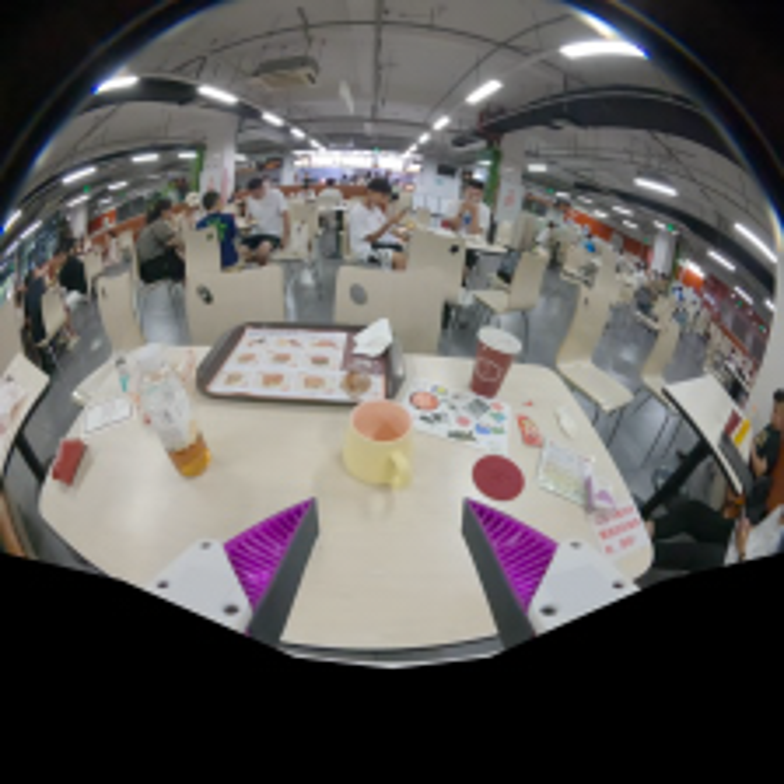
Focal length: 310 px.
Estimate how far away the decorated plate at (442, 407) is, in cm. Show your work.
Actual size ≈ 19.3 cm
Edges: (406, 400), (504, 428)
Size in pixels = √((504 - 406)² + (428 - 400)²) = 102 px
Distance from the camera = focal length × actual size / size in pixels = 310 × 19.3 / 102 = 58.7 cm
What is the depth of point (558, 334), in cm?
301.8
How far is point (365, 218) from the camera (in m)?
2.27
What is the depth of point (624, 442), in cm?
168.7
